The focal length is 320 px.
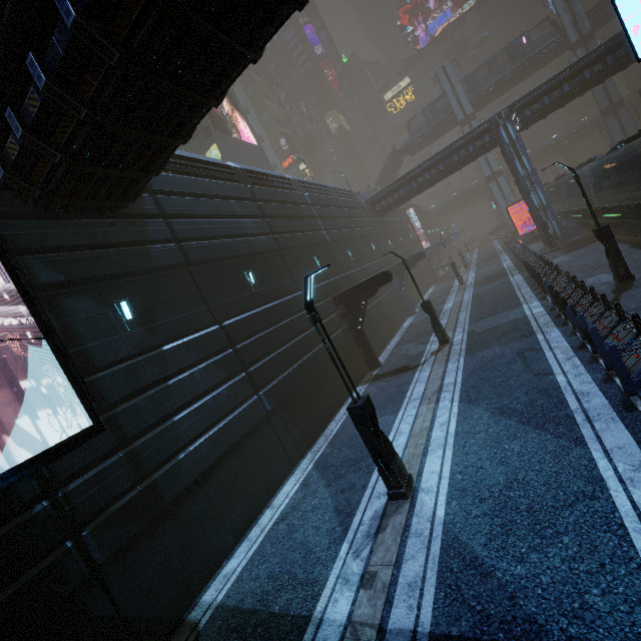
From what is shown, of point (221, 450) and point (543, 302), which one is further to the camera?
point (543, 302)

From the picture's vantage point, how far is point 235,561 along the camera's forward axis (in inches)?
330

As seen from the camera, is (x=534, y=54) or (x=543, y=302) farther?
(x=534, y=54)

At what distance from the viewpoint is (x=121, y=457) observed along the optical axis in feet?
24.4

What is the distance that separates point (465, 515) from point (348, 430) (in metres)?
6.65

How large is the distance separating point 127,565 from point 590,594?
27.4 ft

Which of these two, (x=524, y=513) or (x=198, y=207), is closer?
(x=524, y=513)

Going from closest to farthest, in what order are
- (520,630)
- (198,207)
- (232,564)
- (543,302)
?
(520,630) < (232,564) < (198,207) < (543,302)

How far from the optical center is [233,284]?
42.3ft

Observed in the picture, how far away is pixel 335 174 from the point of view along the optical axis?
79562mm

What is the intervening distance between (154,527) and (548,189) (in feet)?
144

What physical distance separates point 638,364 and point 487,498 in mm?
4741

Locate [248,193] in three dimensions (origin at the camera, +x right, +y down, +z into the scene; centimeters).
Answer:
(-356, -629, 1591)

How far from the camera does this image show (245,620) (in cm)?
646

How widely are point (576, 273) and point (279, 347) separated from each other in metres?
16.4

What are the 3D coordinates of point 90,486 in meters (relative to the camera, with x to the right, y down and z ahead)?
(-4.87, 3.51, 6.79)

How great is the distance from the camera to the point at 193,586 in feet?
25.5

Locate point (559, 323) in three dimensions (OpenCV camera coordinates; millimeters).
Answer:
(9334, 98, 12523)

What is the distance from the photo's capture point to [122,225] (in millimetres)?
9703

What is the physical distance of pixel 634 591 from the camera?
4.01m

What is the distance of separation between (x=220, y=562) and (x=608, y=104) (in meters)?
59.9

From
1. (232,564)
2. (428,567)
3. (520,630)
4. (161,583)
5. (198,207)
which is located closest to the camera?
(520,630)

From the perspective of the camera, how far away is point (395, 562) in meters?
6.05
